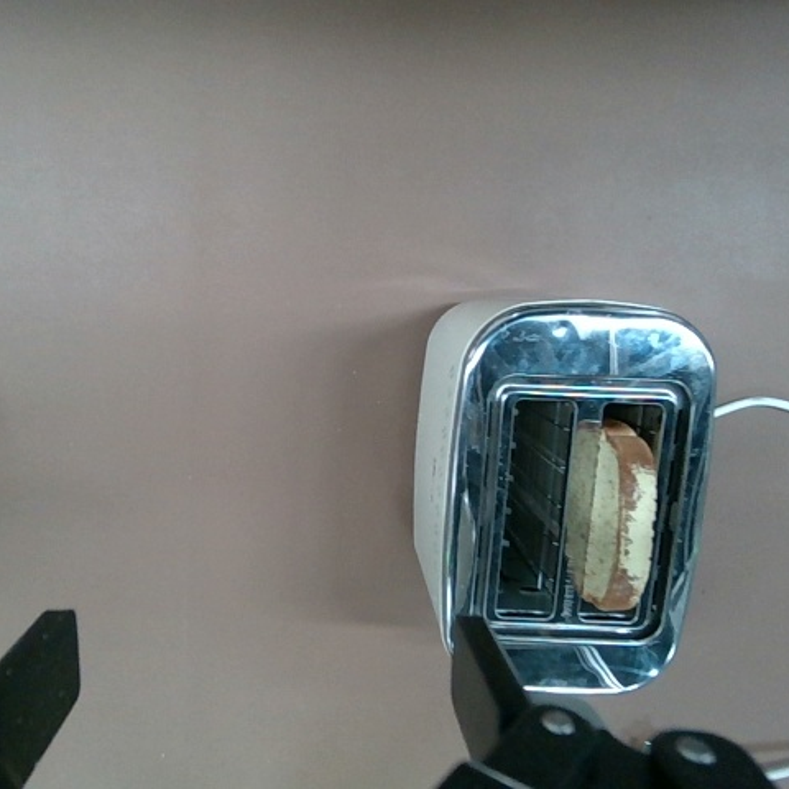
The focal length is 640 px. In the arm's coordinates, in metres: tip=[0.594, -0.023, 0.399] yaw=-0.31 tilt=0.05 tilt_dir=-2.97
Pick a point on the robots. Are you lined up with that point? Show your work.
Robots: pixel (30, 697)
Where the gripper would land: (317, 401)
Error right in the picture: about -0.043 m
Error up in the picture: about 0.006 m, after correcting for the viewing angle (in raw pixels, the point is below the landing spot)
Picture right, in the arm's axes = (cos(yaw), sin(yaw)) = (cos(-0.31), sin(-0.31)) = (0.952, -0.305)
Picture up, in the arm's axes = (-sin(yaw), cos(yaw)) = (0.305, 0.952)
Move = error right * picture right + error up * picture up = -0.043 * (0.952, -0.305) + 0.006 * (0.305, 0.952) = (-0.039, 0.019) m
Goal = tip + move = (0.594, -0.023) + (-0.039, 0.019) = (0.555, -0.004) m
Distance to move = sqrt((-0.039)^2 + 0.019^2) = 0.043 m
Lined up (within 0.02 m)? 0.043 >= 0.02, so no
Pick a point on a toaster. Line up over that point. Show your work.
Toaster: pixel (449, 477)
Where the gripper would land: (317, 401)
Error right in the picture: about 0.086 m
Error up in the picture: about -0.023 m
Picture right, in the arm's axes = (cos(yaw), sin(yaw)) = (cos(-0.31), sin(-0.31)) = (0.952, -0.305)
Picture up, in the arm's axes = (-sin(yaw), cos(yaw)) = (0.305, 0.952)
Move = error right * picture right + error up * picture up = 0.086 * (0.952, -0.305) + (-0.023) * (0.305, 0.952) = (0.075, -0.048) m
Goal = tip + move = (0.594, -0.023) + (0.075, -0.048) = (0.669, -0.071) m
Distance to move = sqrt(0.075^2 + (-0.048)^2) = 0.089 m
Already lined up (within 0.02 m)? 0.089 >= 0.02, so no
